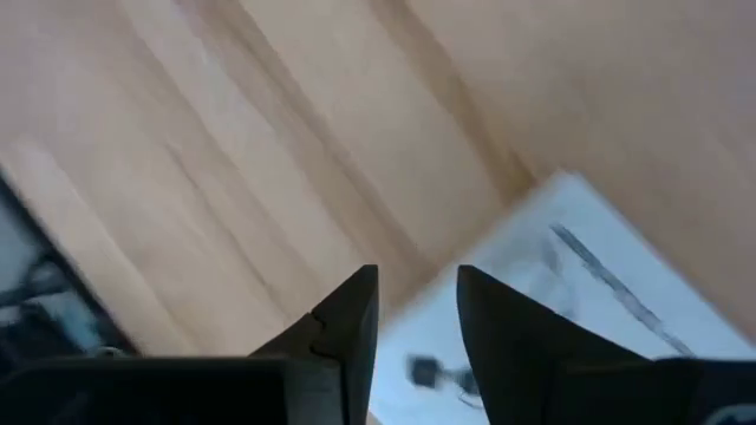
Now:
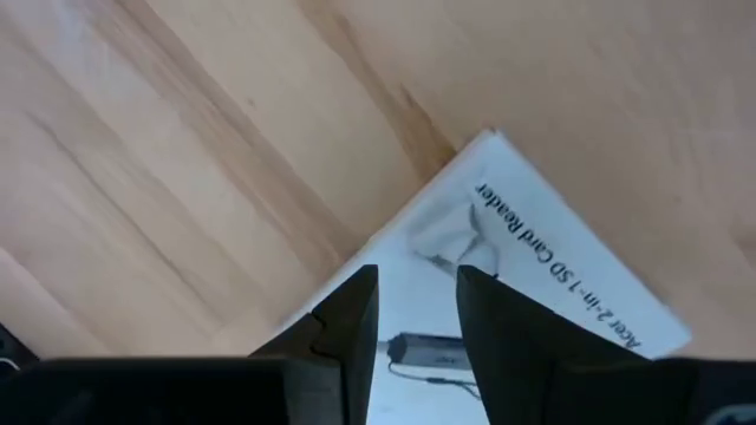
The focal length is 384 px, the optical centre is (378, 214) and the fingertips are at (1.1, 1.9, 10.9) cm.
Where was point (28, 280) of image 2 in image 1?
[140, 281]
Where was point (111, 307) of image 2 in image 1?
[205, 312]
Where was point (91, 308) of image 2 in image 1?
[187, 311]
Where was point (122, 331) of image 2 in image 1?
[211, 334]
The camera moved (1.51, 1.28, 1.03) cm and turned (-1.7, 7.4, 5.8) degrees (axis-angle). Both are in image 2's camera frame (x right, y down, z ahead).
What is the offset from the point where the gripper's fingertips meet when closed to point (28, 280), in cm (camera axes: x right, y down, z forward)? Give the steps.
Match in image 1: (140, 281)
Lens distortion: small
Without the rotation = (140, 281) rotated by (1.7, -7.4, -5.8) degrees = (75, 303)
Shift in x = 75 − 28 = 47 px
Pixels from centre = 75 − 378 = -303 px
Depth = (focal length × move right − pixels from centre × move ahead) / shift = (384 × 1.51 − (-303) × 1.03) / 47 = (579.84 − (-312.09)) / 47 = 891.93 / 47 = 19.0 cm
Right of the camera ≈ -17.6 cm
Down from the camera ≈ 3.3 cm
Offset = (right, down, depth) − fingertips = (-17.6, 3.3, 19.0) − (1.1, 1.9, 10.9) = (-18.7, 1.4, 8.1) cm
Between the fingers? no
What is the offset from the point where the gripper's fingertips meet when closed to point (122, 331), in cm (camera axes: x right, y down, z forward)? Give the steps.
Match in image 1: (211, 334)
Lens distortion: small
Without the rotation = (211, 334) rotated by (1.7, -7.4, -5.8) degrees = (164, 349)
Shift in x = 164 − 122 = 42 px
Pixels from centre = 164 − 378 = -214 px
Depth = (focal length × move right − pixels from centre × move ahead) / shift = (384 × 1.51 − (-214) × 1.03) / 42 = (579.84 − (-220.42)) / 42 = 800.26 / 42 = 19.1 cm
Right of the camera ≈ -13.0 cm
Down from the camera ≈ 5.8 cm
Offset = (right, down, depth) − fingertips = (-13.0, 5.8, 19.1) − (1.1, 1.9, 10.9) = (-14.1, 3.9, 8.2) cm
Between the fingers? no
